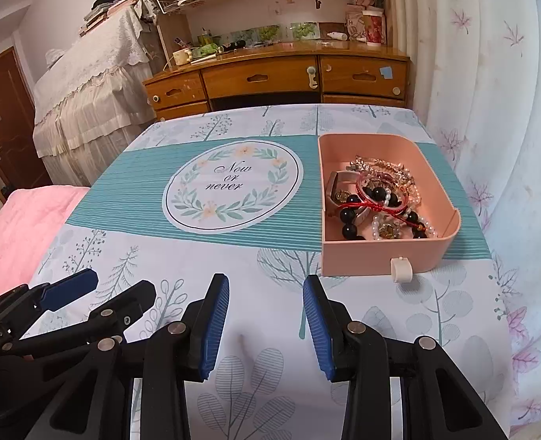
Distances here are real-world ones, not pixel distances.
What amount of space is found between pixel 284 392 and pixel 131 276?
0.680 ft

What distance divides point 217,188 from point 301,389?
263mm

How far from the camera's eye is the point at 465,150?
377mm

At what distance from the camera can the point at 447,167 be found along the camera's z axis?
0.29 metres

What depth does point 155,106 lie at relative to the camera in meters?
1.04

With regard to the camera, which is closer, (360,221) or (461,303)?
(461,303)

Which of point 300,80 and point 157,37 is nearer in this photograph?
point 300,80

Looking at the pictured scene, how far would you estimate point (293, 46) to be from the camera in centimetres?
85.3

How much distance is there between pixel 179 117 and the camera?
3.521 ft

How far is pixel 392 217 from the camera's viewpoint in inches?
9.14

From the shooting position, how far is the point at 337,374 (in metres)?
0.06

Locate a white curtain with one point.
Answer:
(491,110)

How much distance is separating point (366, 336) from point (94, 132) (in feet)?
5.26

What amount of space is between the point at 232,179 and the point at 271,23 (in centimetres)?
132.3

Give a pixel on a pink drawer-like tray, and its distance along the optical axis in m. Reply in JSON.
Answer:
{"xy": [373, 258], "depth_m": 0.183}

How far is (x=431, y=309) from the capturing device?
0.17 meters

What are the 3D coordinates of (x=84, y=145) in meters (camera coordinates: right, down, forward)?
(-1.223, -0.496, 1.186)

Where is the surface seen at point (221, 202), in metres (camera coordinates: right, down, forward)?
(-0.062, -0.023, 0.302)
